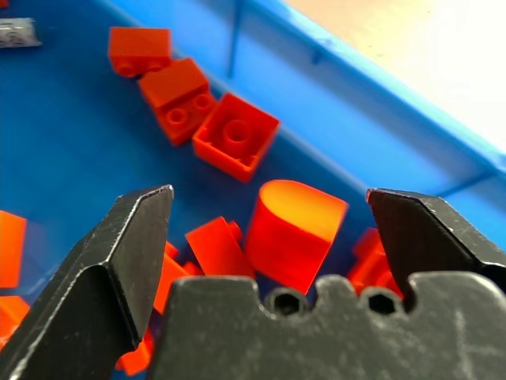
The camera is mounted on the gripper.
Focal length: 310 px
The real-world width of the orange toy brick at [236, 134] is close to 0.033 m.
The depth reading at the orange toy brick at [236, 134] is 0.159 m.
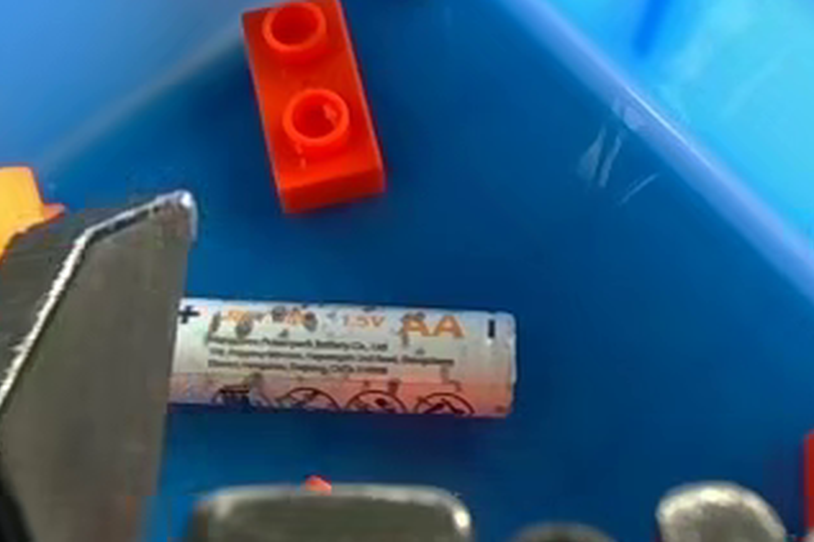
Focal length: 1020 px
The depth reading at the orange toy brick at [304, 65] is 0.151 m.
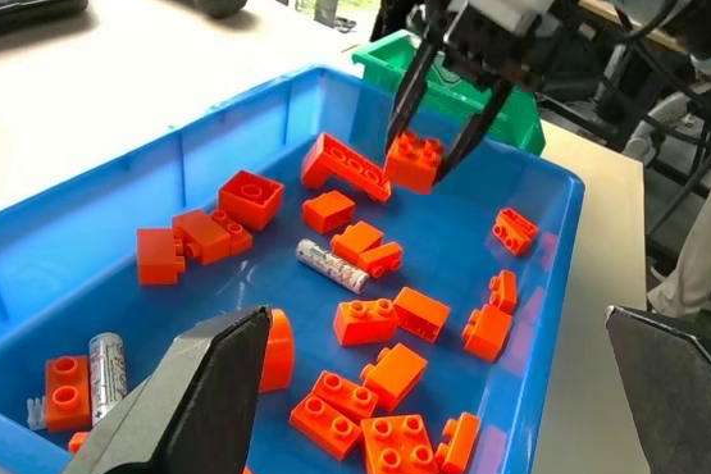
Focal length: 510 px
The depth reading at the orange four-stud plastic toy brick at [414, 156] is 0.330 m.
